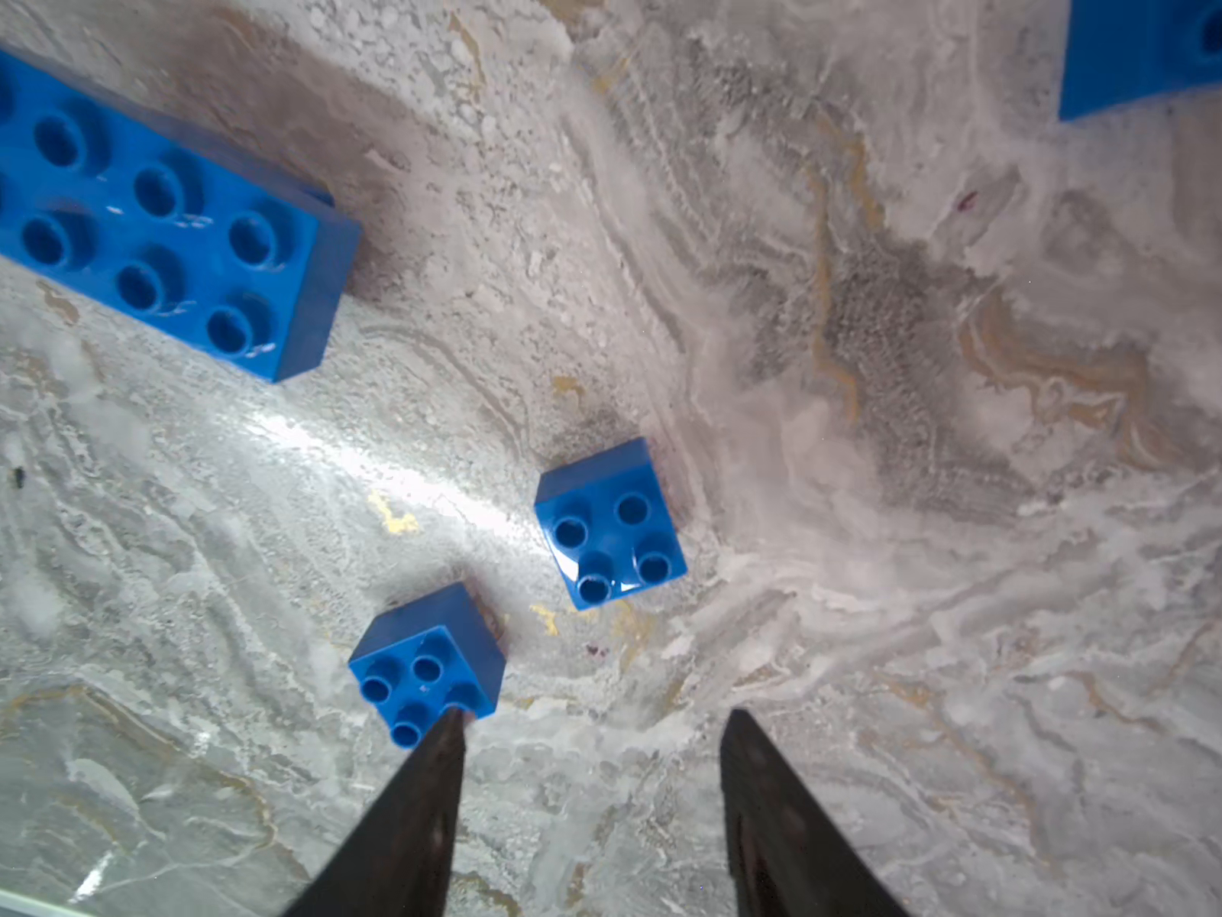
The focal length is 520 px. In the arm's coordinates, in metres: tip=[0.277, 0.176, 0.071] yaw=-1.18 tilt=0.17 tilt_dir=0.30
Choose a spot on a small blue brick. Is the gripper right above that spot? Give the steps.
Small blue brick: pixel (602, 513)
Where the gripper would land: (586, 612)
Offset right in the picture ≈ 0.004 m
Offset up in the picture ≈ 0.025 m
Picture right, in the arm's axes = (cos(yaw), sin(yaw)) = (cos(-1.18), sin(-1.18)) = (0.381, -0.925)
Picture up, in the arm's axes = (-sin(yaw), cos(yaw)) = (0.925, 0.381)
Move = offset right * picture right + offset up * picture up = 0.004 * (0.381, -0.925) + 0.025 * (0.925, 0.381) = (0.025, 0.006) m
Target = tip + move = (0.277, 0.176) + (0.025, 0.006) = (0.302, 0.182) m
Distance to move = sqrt(0.025^2 + 0.006^2) = 0.026 m
Lined up (within 0.02 m)? 0.026 >= 0.02, so no
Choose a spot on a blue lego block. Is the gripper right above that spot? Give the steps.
Blue lego block: pixel (150, 218)
Where the gripper would land: (586, 612)
Offset right in the picture ≈ -0.075 m
Offset up in the picture ≈ 0.085 m
Picture right, in the arm's axes = (cos(yaw), sin(yaw)) = (cos(-1.18), sin(-1.18)) = (0.381, -0.925)
Picture up, in the arm's axes = (-sin(yaw), cos(yaw)) = (0.925, 0.381)
Move = offset right * picture right + offset up * picture up = -0.075 * (0.381, -0.925) + 0.085 * (0.925, 0.381) = (0.050, 0.102) m
Target = tip + move = (0.277, 0.176) + (0.050, 0.102) = (0.327, 0.278) m
Distance to move = sqrt(0.050^2 + 0.102^2) = 0.114 m
Lined up (within 0.02 m)? 0.114 >= 0.02, so no
